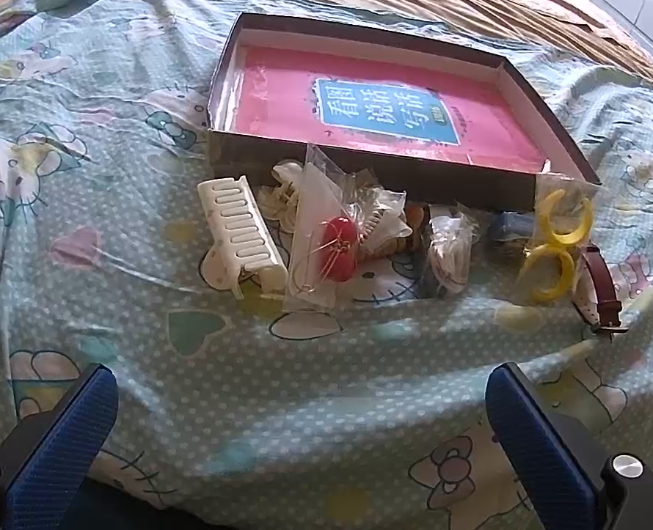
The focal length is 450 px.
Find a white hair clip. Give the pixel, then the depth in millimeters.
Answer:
[242, 231], 217 millimeters

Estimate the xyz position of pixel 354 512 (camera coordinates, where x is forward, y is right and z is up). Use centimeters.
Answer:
(19.7, 1.5, -12.1)

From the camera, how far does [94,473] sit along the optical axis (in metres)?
0.187

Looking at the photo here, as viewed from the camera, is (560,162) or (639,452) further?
(560,162)

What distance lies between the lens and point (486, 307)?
9.83 inches

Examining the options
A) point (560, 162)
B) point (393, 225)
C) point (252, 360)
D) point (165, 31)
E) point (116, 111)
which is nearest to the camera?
point (252, 360)

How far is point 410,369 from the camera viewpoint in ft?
0.743

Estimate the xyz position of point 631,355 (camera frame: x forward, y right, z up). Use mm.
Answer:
(254, 209, -64)

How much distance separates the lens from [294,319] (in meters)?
0.233

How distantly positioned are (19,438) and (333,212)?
0.191m

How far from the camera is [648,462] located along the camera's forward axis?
0.738ft

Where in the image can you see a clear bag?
[335, 240]

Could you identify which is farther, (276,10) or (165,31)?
(276,10)

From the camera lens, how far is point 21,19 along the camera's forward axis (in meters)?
0.411

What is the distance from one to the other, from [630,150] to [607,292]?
311mm

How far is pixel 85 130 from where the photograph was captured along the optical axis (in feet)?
0.985

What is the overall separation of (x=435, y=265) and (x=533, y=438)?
0.160 meters

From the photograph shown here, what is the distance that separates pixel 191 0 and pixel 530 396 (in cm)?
58.8

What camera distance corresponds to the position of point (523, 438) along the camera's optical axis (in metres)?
0.092
